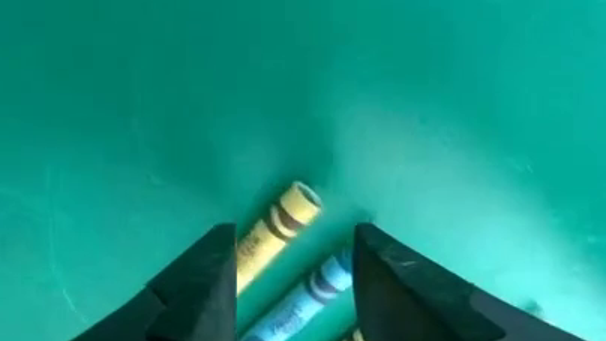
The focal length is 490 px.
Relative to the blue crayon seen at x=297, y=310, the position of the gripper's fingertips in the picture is higher.
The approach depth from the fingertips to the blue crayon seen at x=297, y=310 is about 13 millimeters.
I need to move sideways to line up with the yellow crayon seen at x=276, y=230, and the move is 6 millimeters left.
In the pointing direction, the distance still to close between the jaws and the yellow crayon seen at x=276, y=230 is 10 millimeters.
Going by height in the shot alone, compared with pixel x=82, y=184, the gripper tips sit lower.
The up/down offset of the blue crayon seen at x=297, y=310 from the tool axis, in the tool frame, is 26 millimeters down.
